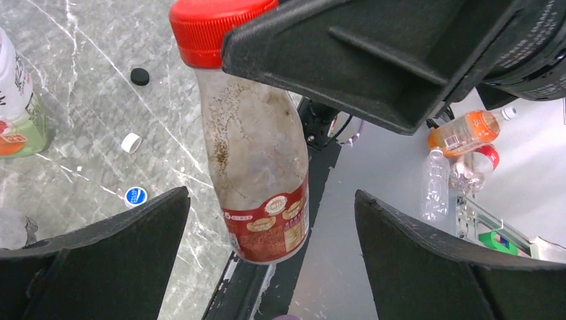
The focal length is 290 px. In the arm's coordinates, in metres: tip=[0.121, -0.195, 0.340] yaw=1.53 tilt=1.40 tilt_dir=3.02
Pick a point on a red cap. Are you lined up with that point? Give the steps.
Red cap: at (203, 19)
Going straight down, the gripper lands at: (270, 195)
Error right in the image: about -0.052 m
Error up in the image: about 0.027 m
Image right, in the arm's axes = (cos(yaw), sin(yaw)) = (cos(1.53), sin(1.53)) = (0.041, 0.999)
Image up, in the arm's axes = (-sin(yaw), cos(yaw)) = (-0.999, 0.041)
Move = error right * image right + error up * image up = -0.052 * (0.041, 0.999) + 0.027 * (-0.999, 0.041) = (-0.029, -0.051) m
New position = tip + move = (0.121, -0.195) + (-0.029, -0.051) = (0.092, -0.246) m
Length of the move = sqrt((-0.029)^2 + (-0.051)^2) = 0.059 m
Lined up (within 0.02 m)? 0.059 >= 0.02, so no
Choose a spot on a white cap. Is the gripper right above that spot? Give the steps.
White cap: at (132, 140)
Going straight down, the gripper lands at: (270, 195)
Error right in the image: about -0.103 m
Error up in the image: about 0.173 m
Image right, in the arm's axes = (cos(yaw), sin(yaw)) = (cos(1.53), sin(1.53)) = (0.041, 0.999)
Image up, in the arm's axes = (-sin(yaw), cos(yaw)) = (-0.999, 0.041)
Move = error right * image right + error up * image up = -0.103 * (0.041, 0.999) + 0.173 * (-0.999, 0.041) = (-0.177, -0.096) m
New position = tip + move = (0.121, -0.195) + (-0.177, -0.096) = (-0.056, -0.291) m
Length of the move = sqrt((-0.177)^2 + (-0.096)^2) = 0.201 m
Lined up (within 0.02 m)? 0.201 >= 0.02, so no
